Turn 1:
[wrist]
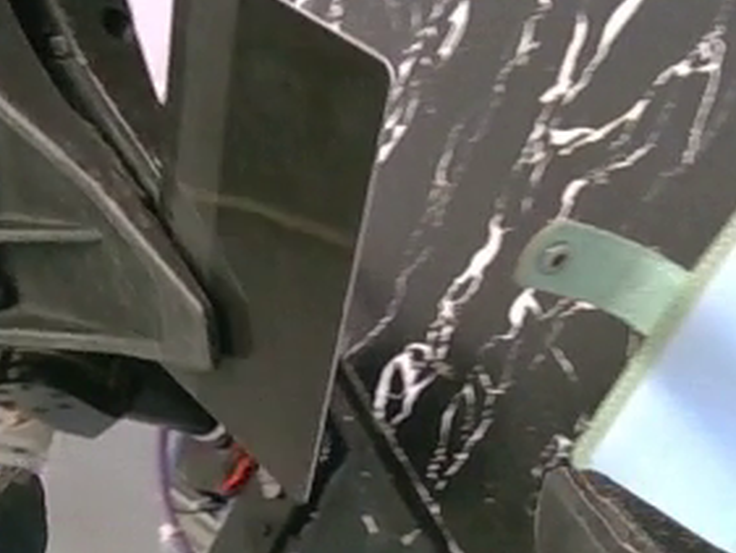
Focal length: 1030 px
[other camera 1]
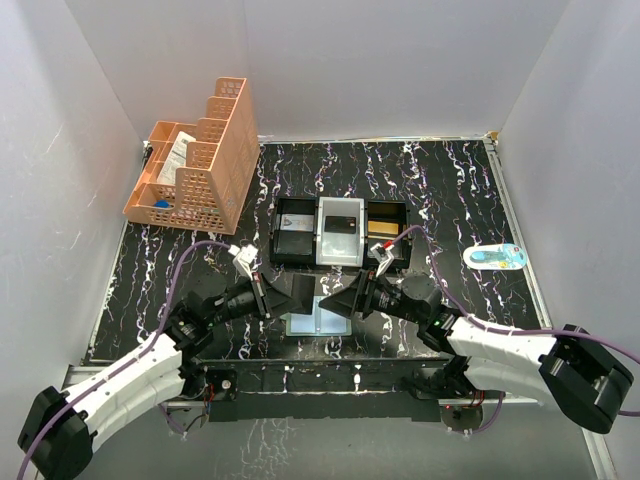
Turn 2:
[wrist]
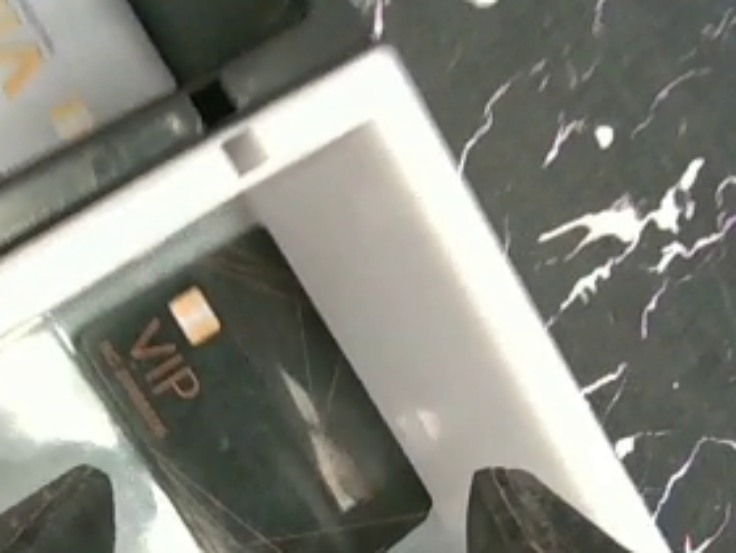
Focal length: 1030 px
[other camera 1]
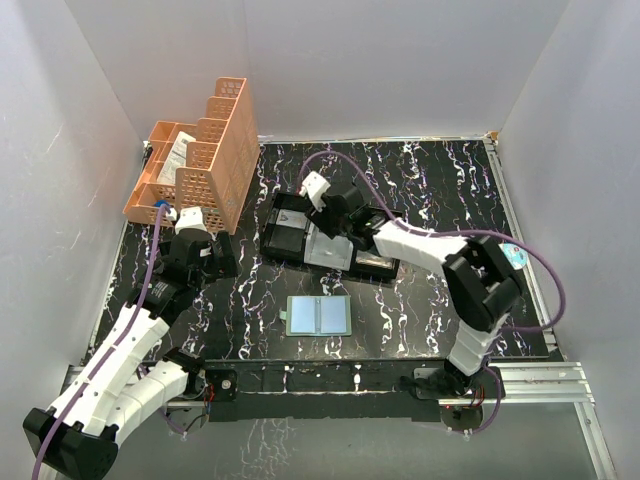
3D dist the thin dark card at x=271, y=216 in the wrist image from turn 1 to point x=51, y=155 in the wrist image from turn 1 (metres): 0.05
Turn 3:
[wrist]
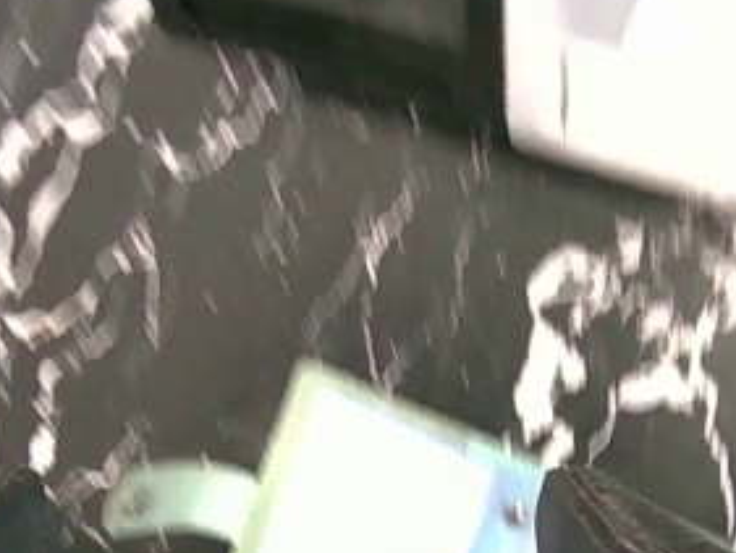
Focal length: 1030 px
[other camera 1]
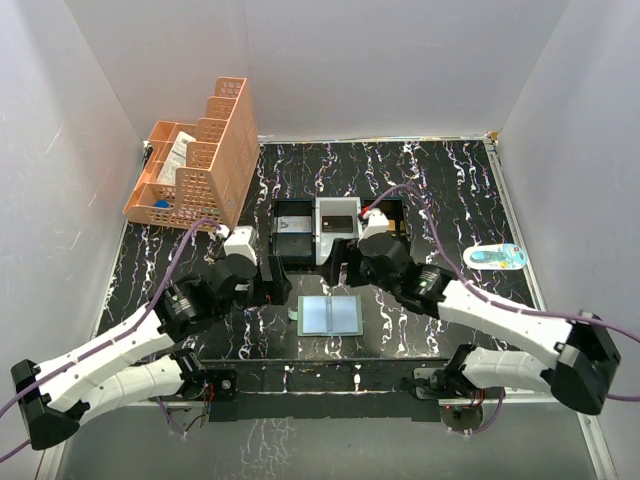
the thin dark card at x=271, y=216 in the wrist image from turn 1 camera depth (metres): 0.17
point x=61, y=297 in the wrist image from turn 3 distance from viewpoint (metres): 0.37
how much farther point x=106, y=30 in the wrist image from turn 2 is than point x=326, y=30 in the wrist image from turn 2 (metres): 0.05
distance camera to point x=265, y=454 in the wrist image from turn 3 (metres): 0.32
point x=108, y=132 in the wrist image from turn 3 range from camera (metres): 0.37
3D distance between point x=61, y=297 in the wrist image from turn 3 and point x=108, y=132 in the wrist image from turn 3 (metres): 0.06
